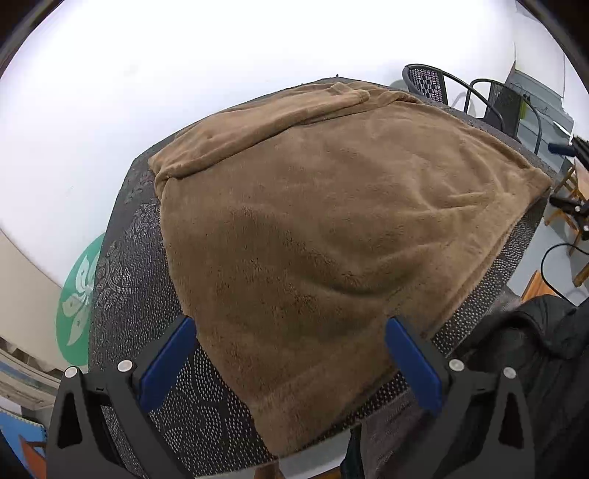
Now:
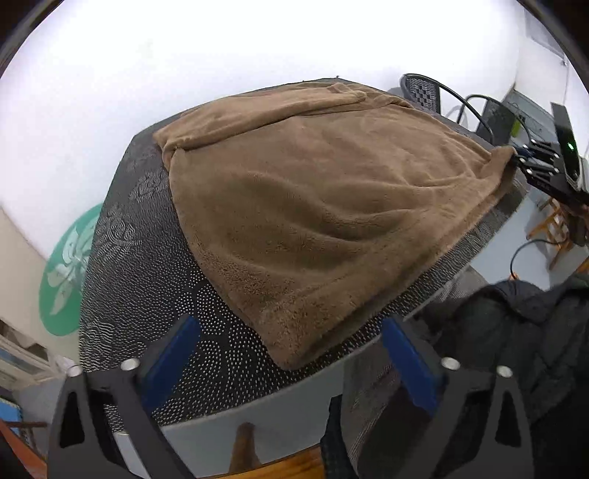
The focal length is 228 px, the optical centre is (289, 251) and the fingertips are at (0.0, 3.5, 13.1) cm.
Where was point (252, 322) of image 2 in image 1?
[246, 405]
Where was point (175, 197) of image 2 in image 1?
[166, 241]
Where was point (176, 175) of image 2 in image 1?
[166, 212]
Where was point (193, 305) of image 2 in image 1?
[190, 368]
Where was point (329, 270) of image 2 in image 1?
[332, 343]
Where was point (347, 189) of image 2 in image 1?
[354, 220]
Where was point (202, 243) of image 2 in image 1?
[191, 303]
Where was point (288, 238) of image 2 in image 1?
[284, 297]
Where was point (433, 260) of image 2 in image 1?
[457, 304]
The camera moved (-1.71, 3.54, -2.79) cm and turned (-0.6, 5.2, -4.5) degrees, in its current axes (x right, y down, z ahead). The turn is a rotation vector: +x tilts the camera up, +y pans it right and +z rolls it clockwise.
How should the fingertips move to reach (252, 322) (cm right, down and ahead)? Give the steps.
Match in image 1: (246, 405)
Lens distortion: too large to triangulate
Estimated depth ≈ 13.8 cm
Right of the camera ≈ -2.3 cm
Down from the camera ≈ 4.5 cm
From the fingertips = (right, down, depth) − fingertips = (-2.3, 4.5, 13.8) − (0.0, 3.5, 13.1) = (-2.3, 1.0, 0.7) cm
Is that point where the fingertips would close? maybe
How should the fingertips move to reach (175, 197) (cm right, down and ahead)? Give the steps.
Match in image 1: (166, 241)
Lens distortion: noticeable, but triangulation still works here
Without the rotation = (166, 241) rotated by (0.6, -5.2, 4.5) degrees = (139, 227)
Disparity in x = 139 − 175 = -36 px
Pixels from centre = 139 − 289 = -150 px
Depth = (focal length × move right − pixels from centre × move ahead) / disparity = (228 × (-1.71) − (-150) × (-2.79)) / (-36) = (-389.88 − 418.5) / (-36) = -808.38 / (-36) = 22.5 cm
Right of the camera ≈ -12.6 cm
Down from the camera ≈ -5.9 cm
From the fingertips = (right, down, depth) − fingertips = (-12.6, -5.9, 22.5) − (0.0, 3.5, 13.1) = (-12.6, -9.4, 9.4) cm
Is that point where the fingertips would close? no
